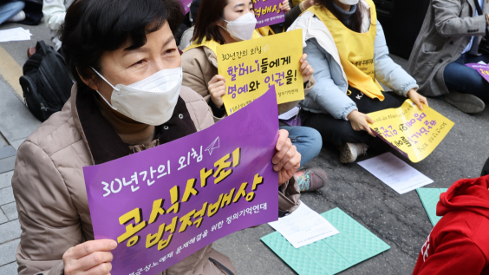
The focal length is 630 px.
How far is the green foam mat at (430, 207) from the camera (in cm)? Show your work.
Opposite edges: (433, 187), (433, 226)
Physical span ~ 24.1 cm
Span in pixels = 226 - 187 = 39 px
Depth = focal length * physical span / span in pixels = 630 * 24.1 / 39 = 389.3 cm
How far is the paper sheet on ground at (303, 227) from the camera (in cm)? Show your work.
Opposite edges: (268, 223), (338, 232)
Physical span ~ 40.0 cm
Span in pixels = sqrt((338 - 268)**2 + (232 - 223)**2) = 71 px
Depth = focal length * physical span / span in pixels = 630 * 40.0 / 71 = 354.9 cm
